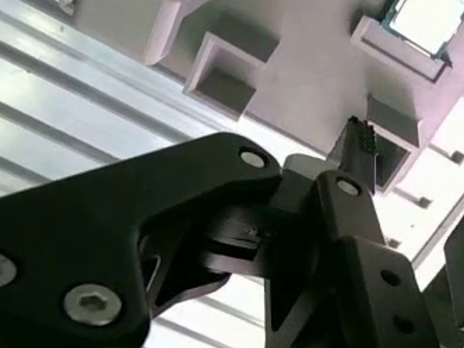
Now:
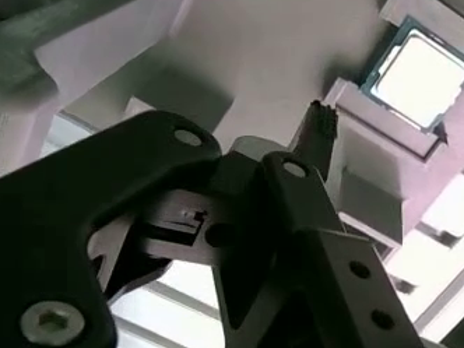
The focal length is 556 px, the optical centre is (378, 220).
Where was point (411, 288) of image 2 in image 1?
[428, 203]
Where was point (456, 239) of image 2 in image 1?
[463, 156]
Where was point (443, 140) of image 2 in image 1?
[449, 65]
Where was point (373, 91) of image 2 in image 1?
[391, 25]
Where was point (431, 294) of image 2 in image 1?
[442, 209]
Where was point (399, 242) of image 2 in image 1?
[416, 151]
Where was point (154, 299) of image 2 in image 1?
hidden
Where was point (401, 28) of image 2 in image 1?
out of view
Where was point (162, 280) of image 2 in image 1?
hidden
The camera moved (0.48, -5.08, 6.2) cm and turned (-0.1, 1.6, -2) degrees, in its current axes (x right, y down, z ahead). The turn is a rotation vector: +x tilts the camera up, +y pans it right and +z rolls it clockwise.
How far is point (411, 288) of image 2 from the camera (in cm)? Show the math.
In image 1: (428, 203)
Lens distortion: small
Without the rotation = (428, 203) rotated by (0.1, -1.6, 2) degrees = (413, 204)
Disparity in y = 204 − 288 = -84 px
Pixels from centre = 204 − 220 = -16 px
Depth = (focal length × move down − pixels from centre × move ahead) / disparity = (556 × (-5.08) − (-16) × 6.2) / (-84) = (-2824.48 − (-99.2)) / (-84) = -2725.28 / (-84) = 32.4 cm
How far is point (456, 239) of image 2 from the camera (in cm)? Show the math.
In image 1: (463, 156)
Lens distortion: small
Without the rotation = (463, 156) rotated by (0.1, -1.6, 2) degrees = (449, 158)
Disparity in y = 158 − 239 = -81 px
Pixels from centre = 158 − 220 = -62 px
Depth = (focal length × move down − pixels from centre × move ahead) / disparity = (556 × (-5.08) − (-62) × 6.2) / (-81) = (-2824.48 − (-384.4)) / (-81) = -2440.08 / (-81) = 30.1 cm
